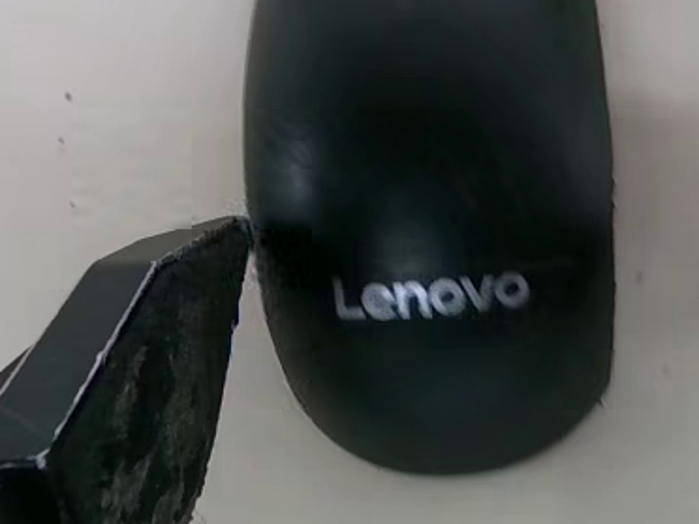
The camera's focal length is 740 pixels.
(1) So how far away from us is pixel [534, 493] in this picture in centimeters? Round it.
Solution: 11 centimetres.
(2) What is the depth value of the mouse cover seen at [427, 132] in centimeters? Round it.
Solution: 10 centimetres.
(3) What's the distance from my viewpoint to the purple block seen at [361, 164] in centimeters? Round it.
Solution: I can't see the purple block here.
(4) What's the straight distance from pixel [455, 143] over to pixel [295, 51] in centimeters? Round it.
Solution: 3 centimetres.
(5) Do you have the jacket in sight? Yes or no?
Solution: No.
